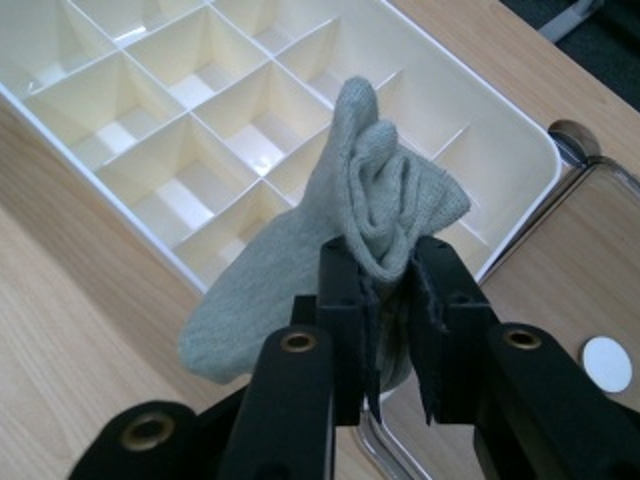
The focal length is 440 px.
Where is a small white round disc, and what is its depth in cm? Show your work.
Location: (607, 365)
Opposite edges: (586, 343), (627, 384)
Span in pixels = sqrt((627 - 586)^2 + (384 - 343)^2) = 58 px
True span ≈ 3.6 cm
Distance = focal length * true span / span in pixels = 440 * 3.6 / 58 = 27.3 cm
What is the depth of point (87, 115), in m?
0.26
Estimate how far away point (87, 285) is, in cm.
24.2
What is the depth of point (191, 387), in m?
0.23
